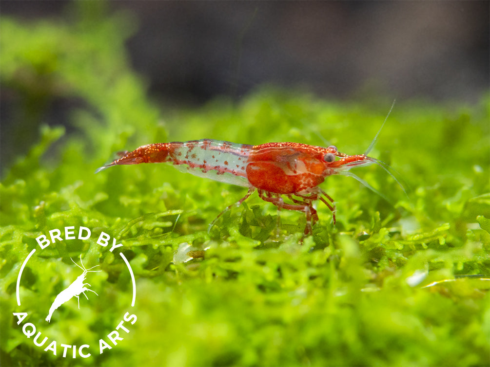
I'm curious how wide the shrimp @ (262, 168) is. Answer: About 0.2in
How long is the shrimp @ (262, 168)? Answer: About 1.0in
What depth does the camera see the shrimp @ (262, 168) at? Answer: About 1.8in
